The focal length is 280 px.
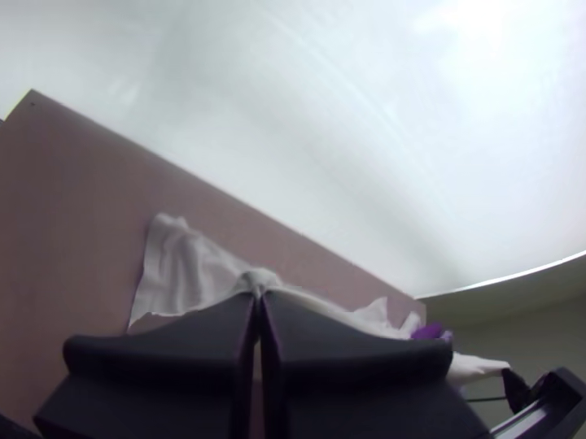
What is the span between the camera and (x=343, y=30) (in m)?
0.34

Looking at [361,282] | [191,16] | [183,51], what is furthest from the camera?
[361,282]

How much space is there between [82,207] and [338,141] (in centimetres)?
44.6

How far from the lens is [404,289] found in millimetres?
1100

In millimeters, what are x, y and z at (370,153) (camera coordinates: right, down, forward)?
(158, -132, 539)

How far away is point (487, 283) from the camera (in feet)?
3.34

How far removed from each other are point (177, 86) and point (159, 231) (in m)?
0.25

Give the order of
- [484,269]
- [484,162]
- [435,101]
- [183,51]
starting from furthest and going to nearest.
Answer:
[484,269] > [484,162] > [435,101] > [183,51]

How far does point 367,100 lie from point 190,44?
30.0 centimetres

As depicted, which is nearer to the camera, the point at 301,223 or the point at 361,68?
the point at 361,68

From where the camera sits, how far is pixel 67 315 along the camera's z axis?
227mm

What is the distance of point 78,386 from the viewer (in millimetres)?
31

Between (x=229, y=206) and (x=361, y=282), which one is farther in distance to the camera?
(x=361, y=282)

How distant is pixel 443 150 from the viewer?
0.51 metres

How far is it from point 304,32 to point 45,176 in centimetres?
40.6

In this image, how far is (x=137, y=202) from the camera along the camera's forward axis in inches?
13.18

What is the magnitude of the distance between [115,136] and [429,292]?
1248 mm

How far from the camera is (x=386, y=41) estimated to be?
34.8 centimetres

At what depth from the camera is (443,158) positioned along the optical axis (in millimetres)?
526

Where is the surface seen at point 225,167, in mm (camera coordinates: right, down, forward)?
(-142, -113, 581)

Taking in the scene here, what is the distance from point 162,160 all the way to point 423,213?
620 mm

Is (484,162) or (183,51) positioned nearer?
(183,51)

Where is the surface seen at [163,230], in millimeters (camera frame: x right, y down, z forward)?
(-174, 15, 350)
